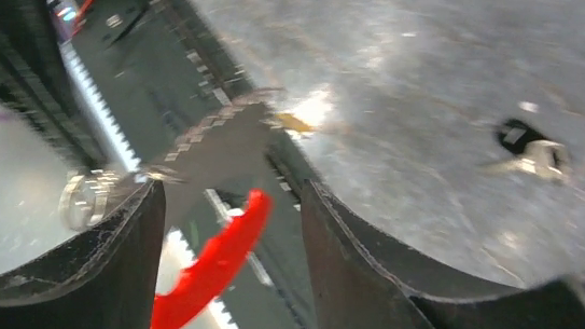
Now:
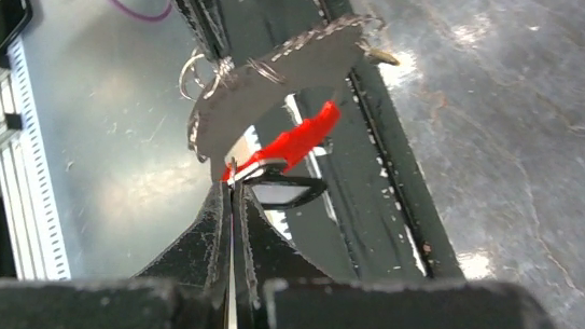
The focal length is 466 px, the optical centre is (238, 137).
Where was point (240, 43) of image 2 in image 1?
[127, 119]
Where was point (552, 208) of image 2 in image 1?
[483, 213]
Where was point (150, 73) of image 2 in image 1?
[43, 174]
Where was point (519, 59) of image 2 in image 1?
[405, 68]
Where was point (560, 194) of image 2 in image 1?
[486, 196]
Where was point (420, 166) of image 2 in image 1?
[342, 202]
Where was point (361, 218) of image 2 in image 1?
[297, 275]
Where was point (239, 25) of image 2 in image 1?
[123, 100]
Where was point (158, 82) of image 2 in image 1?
[54, 181]
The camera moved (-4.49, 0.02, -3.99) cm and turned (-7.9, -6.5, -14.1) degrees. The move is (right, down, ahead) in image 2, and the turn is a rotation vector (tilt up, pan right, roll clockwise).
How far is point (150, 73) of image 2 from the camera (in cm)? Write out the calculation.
Match in image 1: (43, 174)
Lens distortion: small
Corrected for the turn = (43, 174) rotated by (7.9, 6.5, 14.1) degrees = (106, 69)
Shift in x = 106 - 150 = -44 px
Pixels from centre = 106 - 238 = -132 px
Depth = (focal length × move right - pixels from centre × move ahead) / shift = (466 × (-4.49) - (-132) × (-3.99)) / (-44) = (-2092.34 - 526.68) / (-44) = -2619.02 / (-44) = 59.5 cm
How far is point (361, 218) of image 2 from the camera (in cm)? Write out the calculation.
Match in image 1: (297, 275)
Lens distortion: small
Corrected for the turn = (297, 275) rotated by (7.9, 6.5, 14.1) degrees = (321, 226)
Shift in x = 321 - 361 = -40 px
Pixels from centre = 321 - 238 = 83 px
Depth = (focal length × move right - pixels from centre × move ahead) / shift = (466 × (-4.49) - 83 × (-3.99)) / (-40) = (-2092.34 - (-331.17)) / (-40) = -1761.17 / (-40) = 44.0 cm
